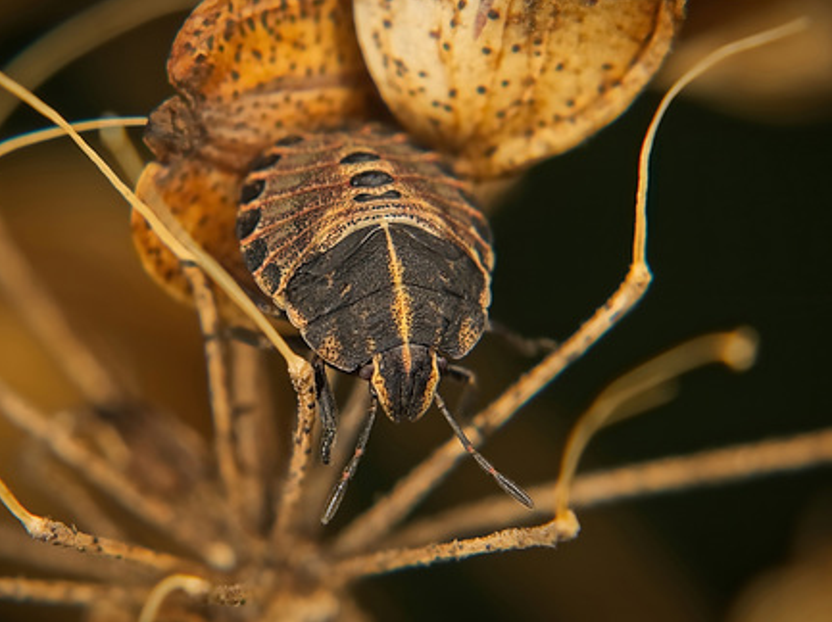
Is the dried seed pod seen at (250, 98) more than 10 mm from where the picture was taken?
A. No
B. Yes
B.
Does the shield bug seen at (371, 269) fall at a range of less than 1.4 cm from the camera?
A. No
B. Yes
A.
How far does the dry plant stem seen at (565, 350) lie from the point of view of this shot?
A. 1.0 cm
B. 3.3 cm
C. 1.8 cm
B.
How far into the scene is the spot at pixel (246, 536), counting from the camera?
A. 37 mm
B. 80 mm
A.
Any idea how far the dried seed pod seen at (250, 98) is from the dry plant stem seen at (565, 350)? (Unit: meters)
0.008 m.
